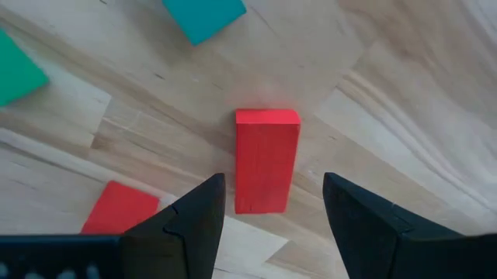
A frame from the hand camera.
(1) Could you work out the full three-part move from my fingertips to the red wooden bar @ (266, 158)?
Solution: 0 centimetres to the left, 0 centimetres up, 2 centimetres forward.
